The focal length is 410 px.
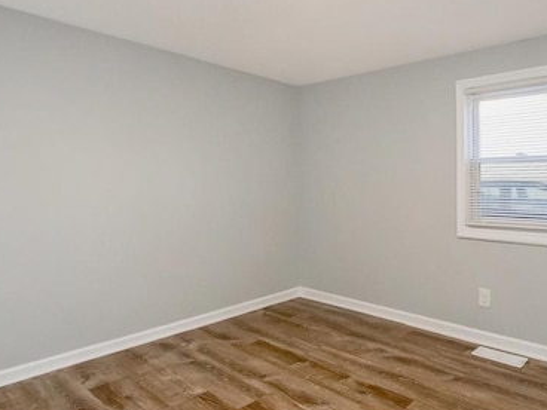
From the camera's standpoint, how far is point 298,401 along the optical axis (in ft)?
8.47

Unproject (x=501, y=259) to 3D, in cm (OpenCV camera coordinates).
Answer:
(181, 42, 311)

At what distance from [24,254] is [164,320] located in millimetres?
1231

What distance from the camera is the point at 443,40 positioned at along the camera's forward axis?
2.97 m

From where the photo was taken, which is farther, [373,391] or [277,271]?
[277,271]

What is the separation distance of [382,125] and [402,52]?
2.49ft

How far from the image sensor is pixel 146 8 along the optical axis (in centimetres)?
264

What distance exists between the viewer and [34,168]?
298 cm

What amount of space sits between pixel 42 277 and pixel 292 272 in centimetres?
247

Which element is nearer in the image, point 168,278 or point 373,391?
point 373,391

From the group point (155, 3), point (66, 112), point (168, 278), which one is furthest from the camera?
point (168, 278)

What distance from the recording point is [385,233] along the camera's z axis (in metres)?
3.91

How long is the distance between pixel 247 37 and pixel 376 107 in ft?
4.88

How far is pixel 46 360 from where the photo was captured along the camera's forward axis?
311 cm

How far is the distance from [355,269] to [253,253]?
1075mm

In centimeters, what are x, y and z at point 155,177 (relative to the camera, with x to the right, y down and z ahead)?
(-99, -25, 358)

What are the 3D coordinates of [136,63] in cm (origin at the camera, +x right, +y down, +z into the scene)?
(-112, -118, 339)

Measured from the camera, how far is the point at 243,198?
4.22m

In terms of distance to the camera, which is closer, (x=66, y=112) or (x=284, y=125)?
(x=66, y=112)

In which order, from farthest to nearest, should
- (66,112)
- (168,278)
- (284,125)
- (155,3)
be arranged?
1. (284,125)
2. (168,278)
3. (66,112)
4. (155,3)

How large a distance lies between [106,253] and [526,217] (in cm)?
328

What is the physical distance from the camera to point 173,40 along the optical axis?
10.8ft

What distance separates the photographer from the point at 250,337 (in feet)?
11.9
